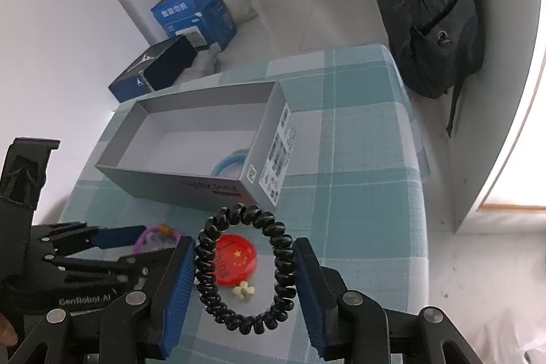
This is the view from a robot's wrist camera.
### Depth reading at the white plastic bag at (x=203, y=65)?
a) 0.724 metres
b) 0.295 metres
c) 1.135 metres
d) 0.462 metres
c)

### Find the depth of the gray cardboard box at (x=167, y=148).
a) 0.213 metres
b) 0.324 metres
b)

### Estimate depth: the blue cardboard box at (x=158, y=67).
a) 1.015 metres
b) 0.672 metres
a)

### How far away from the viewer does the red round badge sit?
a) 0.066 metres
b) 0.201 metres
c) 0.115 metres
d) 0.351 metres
b)

